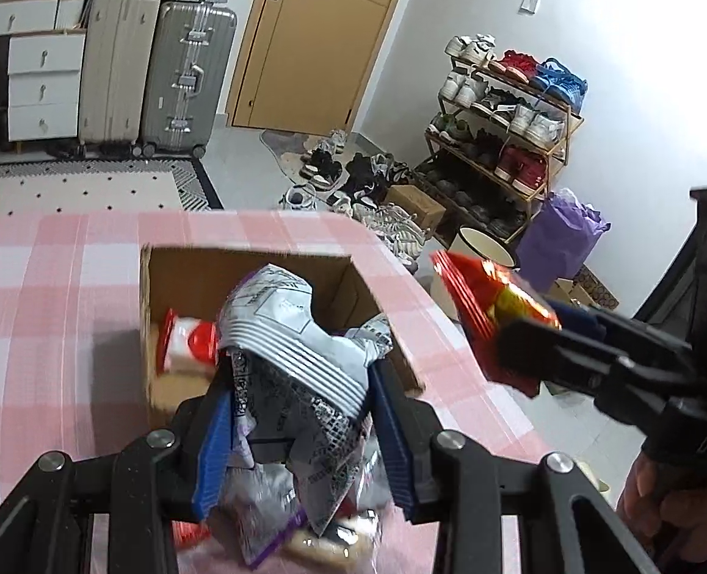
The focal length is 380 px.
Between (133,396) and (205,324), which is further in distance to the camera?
(205,324)

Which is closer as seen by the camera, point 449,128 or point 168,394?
point 168,394

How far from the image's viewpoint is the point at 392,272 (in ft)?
1.935

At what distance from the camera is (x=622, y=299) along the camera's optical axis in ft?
4.588

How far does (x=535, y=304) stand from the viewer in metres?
0.128

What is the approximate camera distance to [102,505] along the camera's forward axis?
0.057 m

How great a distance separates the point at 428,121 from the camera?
7.341ft

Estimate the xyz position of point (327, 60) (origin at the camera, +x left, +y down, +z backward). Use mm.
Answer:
(137, -1539, -2223)

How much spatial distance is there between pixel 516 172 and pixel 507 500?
1.692m

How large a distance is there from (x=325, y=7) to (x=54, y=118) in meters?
1.761

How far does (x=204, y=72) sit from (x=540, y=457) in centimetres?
178.1

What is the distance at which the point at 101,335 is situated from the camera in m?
0.305

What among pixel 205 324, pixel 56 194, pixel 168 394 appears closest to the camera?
pixel 168 394

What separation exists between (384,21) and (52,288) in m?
2.731

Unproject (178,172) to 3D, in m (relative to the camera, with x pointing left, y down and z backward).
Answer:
(0.773, -0.514, -1.497)

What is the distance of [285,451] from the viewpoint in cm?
11.4

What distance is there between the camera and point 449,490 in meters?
0.071

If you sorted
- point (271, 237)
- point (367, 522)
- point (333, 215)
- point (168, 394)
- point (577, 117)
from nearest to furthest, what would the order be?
point (367, 522) → point (168, 394) → point (271, 237) → point (333, 215) → point (577, 117)

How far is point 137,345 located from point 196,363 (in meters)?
0.072

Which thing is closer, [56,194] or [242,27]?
[56,194]

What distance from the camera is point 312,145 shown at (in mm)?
2370

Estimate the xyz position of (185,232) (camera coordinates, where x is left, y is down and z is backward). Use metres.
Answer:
(0.228, -0.074, -0.476)

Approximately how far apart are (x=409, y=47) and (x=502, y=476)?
2784 mm
